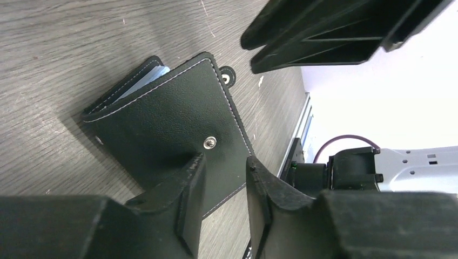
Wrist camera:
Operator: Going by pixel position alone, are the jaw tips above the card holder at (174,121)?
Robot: No.
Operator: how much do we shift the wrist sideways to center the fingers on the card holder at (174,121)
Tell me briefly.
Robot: Close to 2.8 cm left.
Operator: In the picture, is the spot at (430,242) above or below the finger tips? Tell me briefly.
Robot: In the picture, the spot at (430,242) is below the finger tips.
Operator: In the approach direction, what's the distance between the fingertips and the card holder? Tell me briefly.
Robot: Approx. 0.7 cm.
